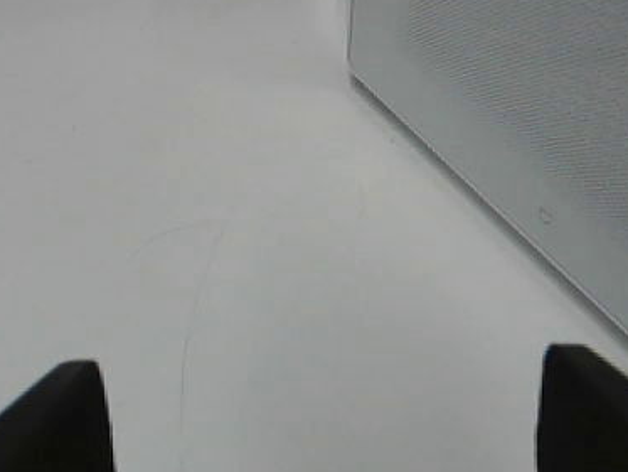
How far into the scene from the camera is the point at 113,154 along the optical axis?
19.91 inches

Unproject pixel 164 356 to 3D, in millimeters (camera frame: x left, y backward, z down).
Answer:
(75, -417, 60)

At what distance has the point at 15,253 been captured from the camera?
0.457 m

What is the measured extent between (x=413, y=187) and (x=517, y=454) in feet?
0.557

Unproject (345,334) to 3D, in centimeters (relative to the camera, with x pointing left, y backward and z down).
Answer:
(-1.6, -42.5, 5.0)

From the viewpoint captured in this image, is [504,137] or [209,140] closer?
[504,137]

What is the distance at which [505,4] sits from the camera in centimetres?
38.7

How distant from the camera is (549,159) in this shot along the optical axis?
406 millimetres

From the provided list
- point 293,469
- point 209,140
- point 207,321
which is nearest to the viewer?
point 293,469

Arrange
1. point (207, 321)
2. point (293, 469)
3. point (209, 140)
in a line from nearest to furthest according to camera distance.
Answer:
point (293, 469), point (207, 321), point (209, 140)

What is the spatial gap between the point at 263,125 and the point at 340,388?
190mm

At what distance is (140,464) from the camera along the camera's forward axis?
1.252 ft

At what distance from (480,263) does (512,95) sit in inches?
3.77

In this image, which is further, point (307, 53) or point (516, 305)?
point (307, 53)

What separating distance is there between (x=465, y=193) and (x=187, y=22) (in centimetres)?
24.1

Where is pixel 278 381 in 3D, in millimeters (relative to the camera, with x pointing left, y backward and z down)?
(17, -408, 71)

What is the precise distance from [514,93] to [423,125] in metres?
0.090

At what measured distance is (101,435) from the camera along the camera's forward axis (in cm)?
11.7

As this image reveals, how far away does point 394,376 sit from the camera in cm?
41.0

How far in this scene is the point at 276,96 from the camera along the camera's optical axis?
1.769 ft

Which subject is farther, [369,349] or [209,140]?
[209,140]

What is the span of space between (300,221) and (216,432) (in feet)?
0.441

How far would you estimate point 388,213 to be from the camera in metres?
0.477
